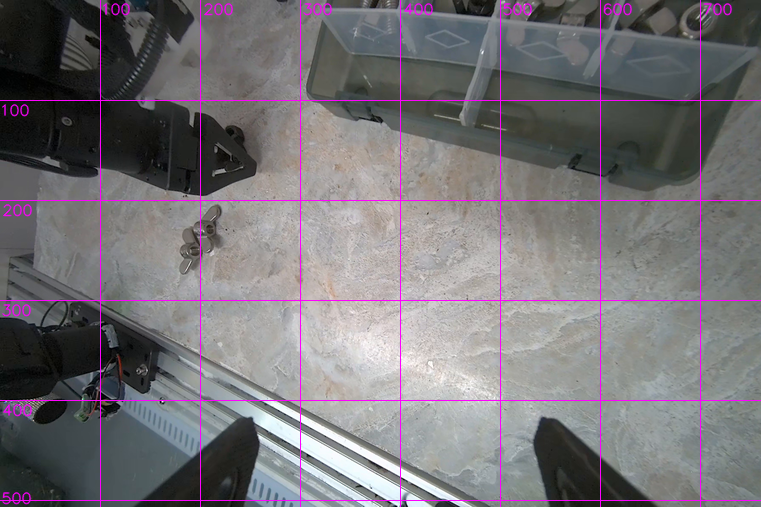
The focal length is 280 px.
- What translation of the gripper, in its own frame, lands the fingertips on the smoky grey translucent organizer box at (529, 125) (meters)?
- Should be 0.118 m right, 0.082 m up and 0.206 m forward.
